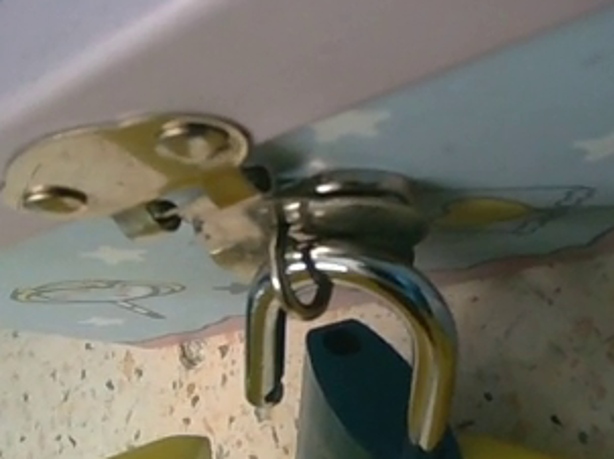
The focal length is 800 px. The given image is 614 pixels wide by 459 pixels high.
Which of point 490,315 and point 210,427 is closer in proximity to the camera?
point 490,315

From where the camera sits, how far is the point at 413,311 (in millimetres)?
74

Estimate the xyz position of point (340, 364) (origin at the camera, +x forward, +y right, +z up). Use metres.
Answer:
(0.092, 0.004, -0.015)

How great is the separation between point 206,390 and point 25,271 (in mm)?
55

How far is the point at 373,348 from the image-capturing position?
93mm

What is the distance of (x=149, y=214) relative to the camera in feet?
0.213

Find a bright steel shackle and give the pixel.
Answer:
(354, 297)

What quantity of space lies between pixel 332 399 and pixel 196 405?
0.058 meters

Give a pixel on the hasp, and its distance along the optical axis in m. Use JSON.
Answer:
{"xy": [141, 163], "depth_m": 0.056}

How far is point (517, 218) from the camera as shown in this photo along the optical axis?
81 millimetres

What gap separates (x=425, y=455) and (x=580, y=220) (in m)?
0.029

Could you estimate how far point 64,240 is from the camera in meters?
0.082

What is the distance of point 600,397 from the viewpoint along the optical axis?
3.74 inches

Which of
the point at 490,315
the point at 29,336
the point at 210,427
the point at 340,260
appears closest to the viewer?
the point at 340,260

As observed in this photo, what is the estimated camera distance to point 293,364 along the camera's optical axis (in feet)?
0.418

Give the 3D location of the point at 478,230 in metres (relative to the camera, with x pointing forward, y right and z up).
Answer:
(0.085, 0.018, 0.000)

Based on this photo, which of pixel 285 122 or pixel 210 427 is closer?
pixel 285 122

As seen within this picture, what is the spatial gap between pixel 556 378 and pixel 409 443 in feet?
0.087

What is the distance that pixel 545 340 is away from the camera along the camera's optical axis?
0.101 metres
